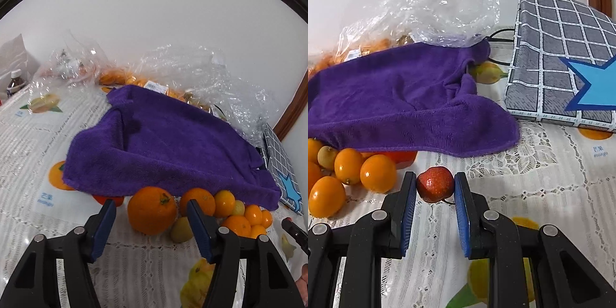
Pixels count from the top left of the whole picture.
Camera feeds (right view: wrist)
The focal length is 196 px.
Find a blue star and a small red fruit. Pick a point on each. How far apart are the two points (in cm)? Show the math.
Blue star: at (590, 67), depth ≈ 18.4 cm
Small red fruit: at (434, 187), depth ≈ 10.7 cm
Offset in the image plane ≈ 22.9 cm
Depth offset = 18.4 - 10.7 = 7.7 cm
Distance = sqrt(offset in the image plane^2 + depth offset^2) = sqrt(22.9^2 + 7.7^2) = 24.2 cm
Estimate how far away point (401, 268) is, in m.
0.108
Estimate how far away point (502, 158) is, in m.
0.157
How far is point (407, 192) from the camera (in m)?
0.093
